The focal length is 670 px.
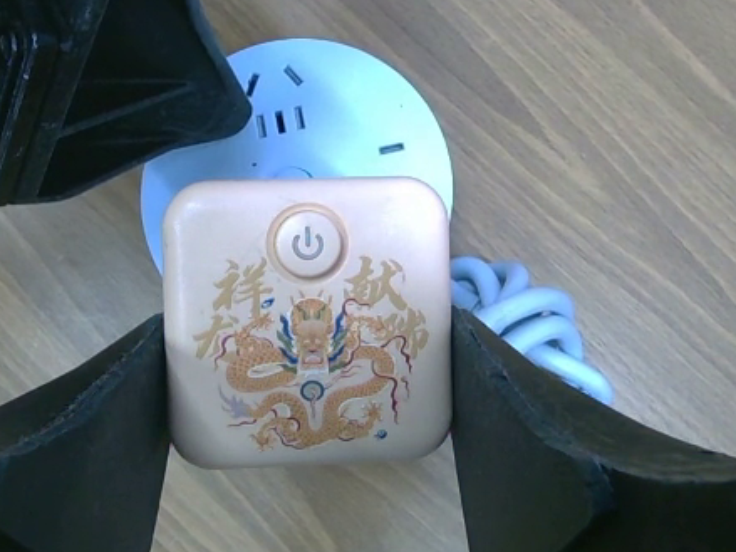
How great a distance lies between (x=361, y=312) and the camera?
0.127 meters

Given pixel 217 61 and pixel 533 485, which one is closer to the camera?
pixel 533 485

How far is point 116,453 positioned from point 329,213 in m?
0.056

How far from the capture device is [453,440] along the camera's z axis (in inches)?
5.70

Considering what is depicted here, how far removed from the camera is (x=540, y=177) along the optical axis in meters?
0.238

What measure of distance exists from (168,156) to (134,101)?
54mm

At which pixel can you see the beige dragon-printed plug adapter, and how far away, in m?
(309, 321), 0.126 m

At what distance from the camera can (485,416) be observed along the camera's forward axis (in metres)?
0.112

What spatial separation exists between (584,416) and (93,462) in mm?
68

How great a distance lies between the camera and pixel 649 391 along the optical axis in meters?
0.235

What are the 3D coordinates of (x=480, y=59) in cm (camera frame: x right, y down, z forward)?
(4.1, -7.9, 23.9)

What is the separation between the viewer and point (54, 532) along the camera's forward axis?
0.267 feet

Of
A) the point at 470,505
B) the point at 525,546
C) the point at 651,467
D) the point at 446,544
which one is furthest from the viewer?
the point at 446,544

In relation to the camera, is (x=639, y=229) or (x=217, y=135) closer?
(x=217, y=135)

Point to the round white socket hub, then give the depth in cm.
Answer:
(351,111), 20.8 cm

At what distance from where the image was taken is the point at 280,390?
0.126m

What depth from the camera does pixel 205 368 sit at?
0.125 m

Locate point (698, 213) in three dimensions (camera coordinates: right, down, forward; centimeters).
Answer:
(11.6, -2.2, 23.7)

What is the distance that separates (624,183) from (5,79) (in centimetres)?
19.8
